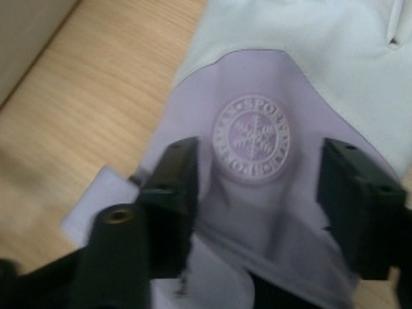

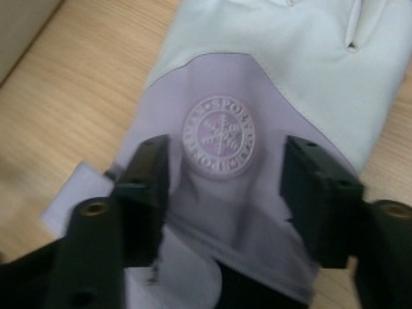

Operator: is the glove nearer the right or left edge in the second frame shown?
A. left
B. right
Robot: B
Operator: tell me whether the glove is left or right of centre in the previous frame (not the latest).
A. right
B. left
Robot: A
